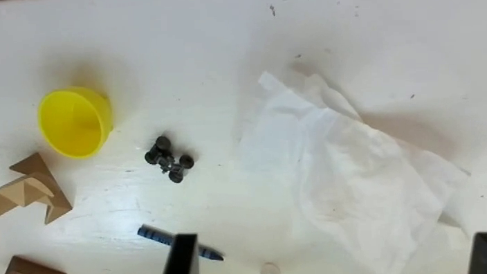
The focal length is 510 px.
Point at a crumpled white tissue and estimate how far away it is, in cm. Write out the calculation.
Pixel: (356, 180)
Endpoints: (256, 116), (431, 229)
Apparent span = sqrt((431 - 256)^2 + (229 - 116)^2) = 208 px
True span ≈ 17.5 cm
Depth = focal length * true span / apparent span = 510 * 17.5 / 208 = 42.9 cm
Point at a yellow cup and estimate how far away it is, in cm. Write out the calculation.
Pixel: (74, 122)
Endpoints: (38, 122), (112, 122)
Apparent span = 112 - 38 = 74 px
True span ≈ 6.2 cm
Depth = focal length * true span / apparent span = 510 * 6.2 / 74 = 42.7 cm
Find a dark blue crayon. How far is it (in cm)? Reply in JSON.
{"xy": [153, 234], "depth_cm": 49.6}
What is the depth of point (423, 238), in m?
0.433
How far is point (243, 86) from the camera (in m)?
0.407
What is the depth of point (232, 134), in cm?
42.9
